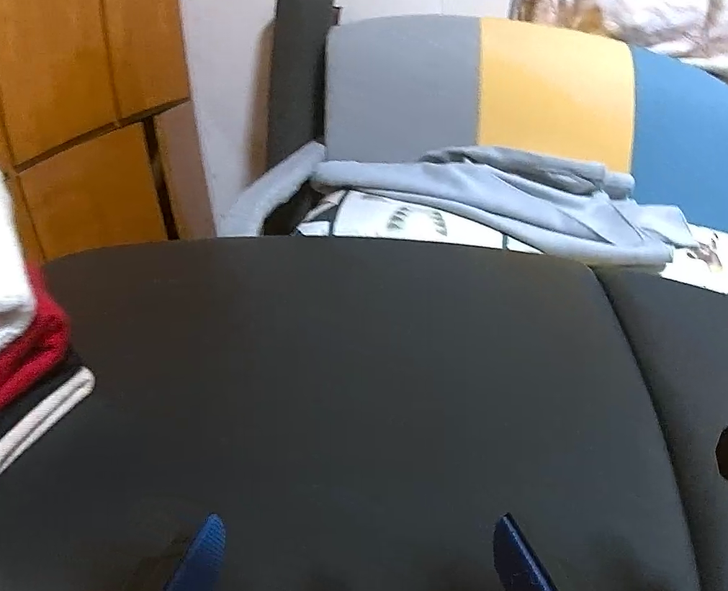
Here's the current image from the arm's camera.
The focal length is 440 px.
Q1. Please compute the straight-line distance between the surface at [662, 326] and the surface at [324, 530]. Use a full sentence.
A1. The Euclidean distance from the surface at [662, 326] to the surface at [324, 530] measures 0.372 m.

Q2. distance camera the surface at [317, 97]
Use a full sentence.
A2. The picture puts the surface at [317, 97] at a depth of 1.127 m.

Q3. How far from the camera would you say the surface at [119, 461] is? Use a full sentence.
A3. The camera is separated from the surface at [119, 461] by 0.281 m.

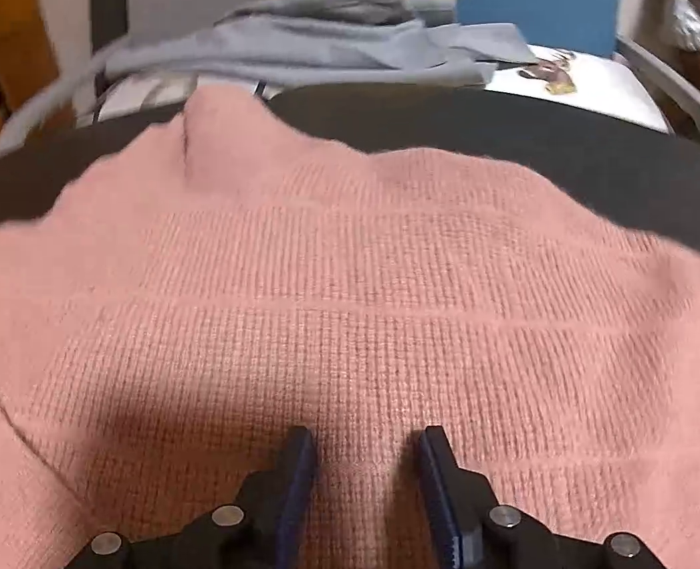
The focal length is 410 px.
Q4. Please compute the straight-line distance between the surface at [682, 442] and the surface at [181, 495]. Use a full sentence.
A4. The Euclidean distance from the surface at [682, 442] to the surface at [181, 495] measures 0.172 m.

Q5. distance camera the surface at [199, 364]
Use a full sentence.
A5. The picture puts the surface at [199, 364] at a depth of 0.135 m.

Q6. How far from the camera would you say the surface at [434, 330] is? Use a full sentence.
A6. The camera is separated from the surface at [434, 330] by 0.143 m.

